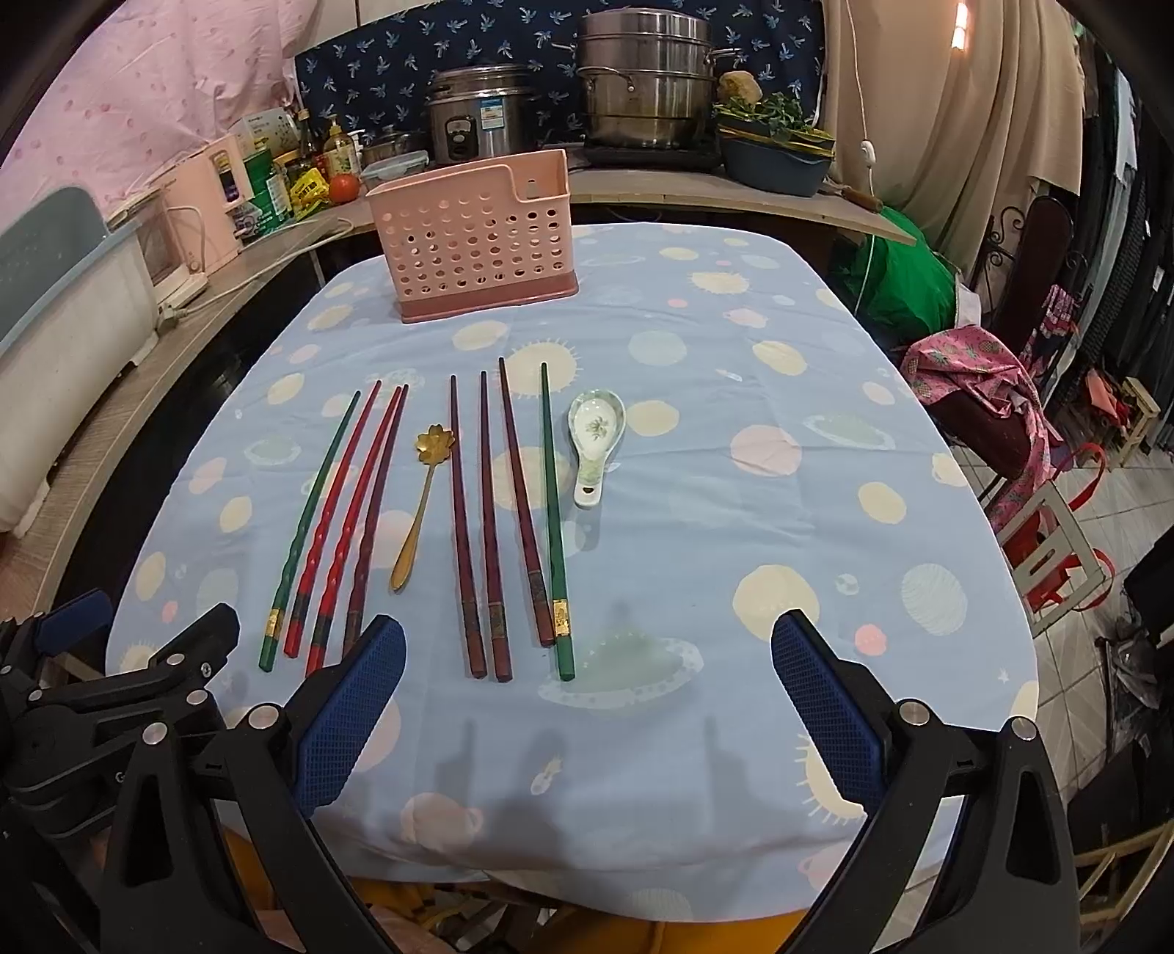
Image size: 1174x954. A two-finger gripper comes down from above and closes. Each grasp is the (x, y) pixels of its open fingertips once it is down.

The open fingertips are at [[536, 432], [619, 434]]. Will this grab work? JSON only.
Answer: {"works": true}

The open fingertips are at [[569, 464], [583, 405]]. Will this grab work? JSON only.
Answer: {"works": false, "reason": "finger_hits_object"}

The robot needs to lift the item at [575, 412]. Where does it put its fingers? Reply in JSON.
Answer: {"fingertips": [[538, 419], [614, 432]]}

